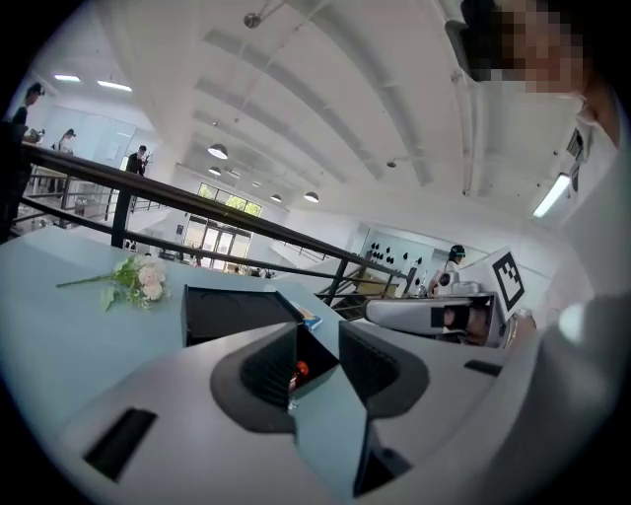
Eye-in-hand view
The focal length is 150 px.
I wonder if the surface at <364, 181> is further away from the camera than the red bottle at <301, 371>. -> Yes
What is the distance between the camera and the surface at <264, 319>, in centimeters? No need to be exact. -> 29 centimeters
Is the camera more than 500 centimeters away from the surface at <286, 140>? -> No
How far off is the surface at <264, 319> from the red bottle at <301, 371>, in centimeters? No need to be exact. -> 13 centimeters
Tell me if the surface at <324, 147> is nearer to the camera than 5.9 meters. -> Yes
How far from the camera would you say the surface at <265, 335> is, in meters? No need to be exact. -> 0.08 meters
